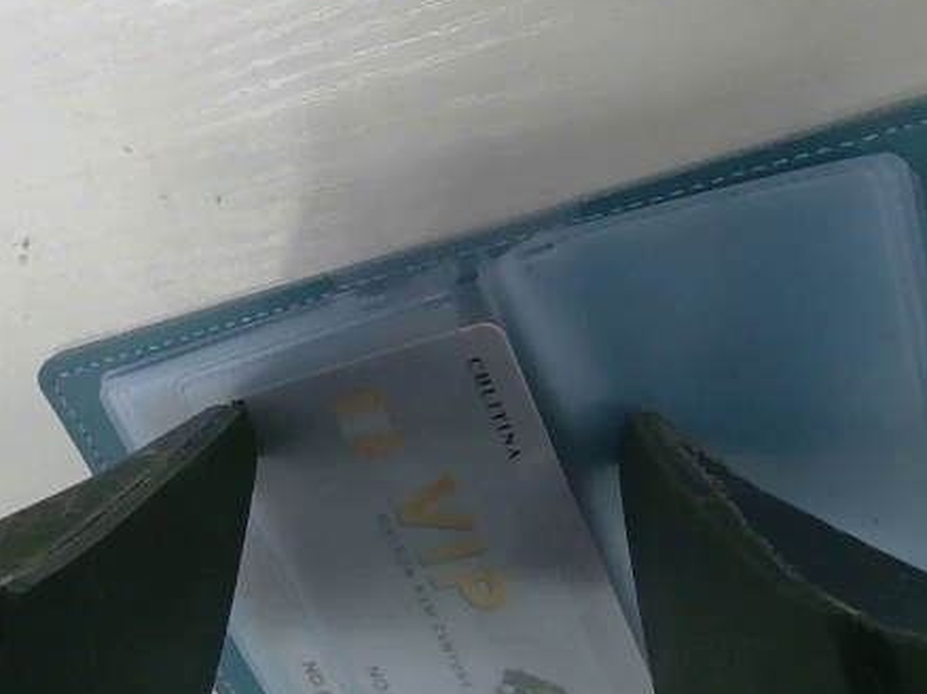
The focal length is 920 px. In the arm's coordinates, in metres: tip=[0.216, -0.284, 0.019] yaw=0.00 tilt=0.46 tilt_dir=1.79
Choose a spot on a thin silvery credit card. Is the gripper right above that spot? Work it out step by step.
Thin silvery credit card: at (420, 534)
Where the gripper would land: (438, 423)
Gap right in the picture ≈ -0.003 m
Gap up in the picture ≈ -0.020 m
Picture right, in the arm's axes = (cos(yaw), sin(yaw)) = (cos(0.00), sin(0.00)) = (1.000, 0.000)
Picture up, in the arm's axes = (-sin(yaw), cos(yaw)) = (0.000, 1.000)
Move = gap right · picture right + gap up · picture up = -0.003 · (1.000, 0.000) + (-0.020) · (0.000, 1.000) = (-0.003, -0.020) m
Target = tip + move = (0.216, -0.284) + (-0.003, -0.020) = (0.213, -0.304) m
Length of the move = √((-0.003)² + (-0.020)²) = 0.02022 m
Lined up (within 0.02 m)? 0.02022 ≥ 0.02, so no
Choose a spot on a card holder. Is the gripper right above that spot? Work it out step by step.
Card holder: at (775, 299)
Where the gripper would land: (438, 423)
Gap right in the picture ≈ 0.050 m
Gap up in the picture ≈ 0.023 m
Picture right, in the arm's axes = (cos(yaw), sin(yaw)) = (cos(0.00), sin(0.00)) = (1.000, 0.000)
Picture up, in the arm's axes = (-sin(yaw), cos(yaw)) = (0.000, 1.000)
Move = gap right · picture right + gap up · picture up = 0.050 · (1.000, 0.000) + 0.023 · (0.000, 1.000) = (0.050, 0.023) m
Target = tip + move = (0.216, -0.284) + (0.050, 0.023) = (0.266, -0.261) m
Length of the move = √(0.050² + 0.023²) = 0.055 m
Lined up (within 0.02 m)? 0.055 ≥ 0.02, so no
